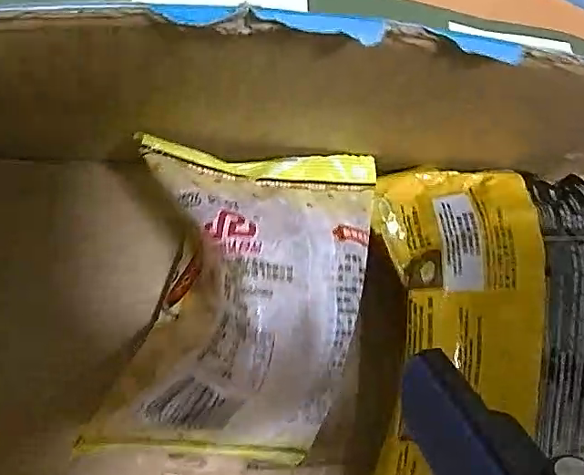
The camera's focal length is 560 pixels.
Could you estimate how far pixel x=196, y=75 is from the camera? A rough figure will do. Approximately 5 in
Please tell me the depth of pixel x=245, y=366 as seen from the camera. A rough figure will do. Approximately 6 in
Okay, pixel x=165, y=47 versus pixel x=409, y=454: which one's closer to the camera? Pixel x=165, y=47
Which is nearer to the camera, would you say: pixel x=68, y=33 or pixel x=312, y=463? Pixel x=68, y=33
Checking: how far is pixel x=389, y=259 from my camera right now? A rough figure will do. Approximately 8 in
